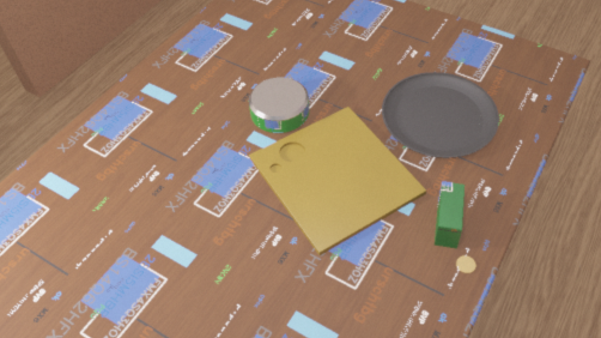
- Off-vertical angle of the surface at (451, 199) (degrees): 90
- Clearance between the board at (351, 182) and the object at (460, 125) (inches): 0.7
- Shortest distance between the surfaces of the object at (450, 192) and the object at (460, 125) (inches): 2.4
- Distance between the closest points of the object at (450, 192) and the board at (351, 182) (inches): 0.7
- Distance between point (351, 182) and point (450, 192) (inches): 5.1
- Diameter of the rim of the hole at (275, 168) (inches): 0.6
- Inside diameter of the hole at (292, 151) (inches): 1.4
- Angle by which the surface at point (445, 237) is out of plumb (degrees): 0
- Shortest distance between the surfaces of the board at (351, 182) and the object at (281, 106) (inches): 0.3
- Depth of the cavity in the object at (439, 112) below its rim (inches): 0.4
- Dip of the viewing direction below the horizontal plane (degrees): 52
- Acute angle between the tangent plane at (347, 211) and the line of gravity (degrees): 90
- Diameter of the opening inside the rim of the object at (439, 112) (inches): 6.3
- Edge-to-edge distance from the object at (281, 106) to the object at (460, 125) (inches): 4.1
